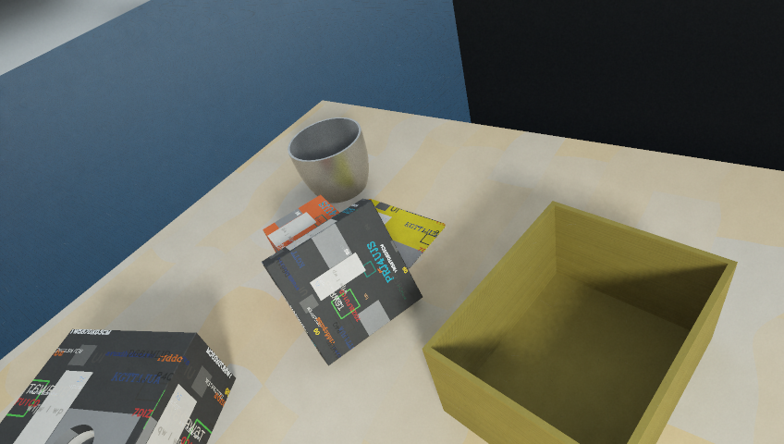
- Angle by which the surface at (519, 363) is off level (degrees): 0
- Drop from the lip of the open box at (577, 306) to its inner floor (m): 0.062
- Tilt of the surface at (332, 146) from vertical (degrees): 8
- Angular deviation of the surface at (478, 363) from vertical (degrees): 1
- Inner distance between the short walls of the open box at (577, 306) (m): 0.118
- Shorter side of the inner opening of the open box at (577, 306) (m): 0.091
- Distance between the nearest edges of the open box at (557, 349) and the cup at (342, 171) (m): 0.186
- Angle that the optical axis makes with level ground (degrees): 41
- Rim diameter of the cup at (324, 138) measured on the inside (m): 0.065
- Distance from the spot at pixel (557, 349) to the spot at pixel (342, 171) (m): 0.228
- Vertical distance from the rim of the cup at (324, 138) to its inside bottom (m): 0.051
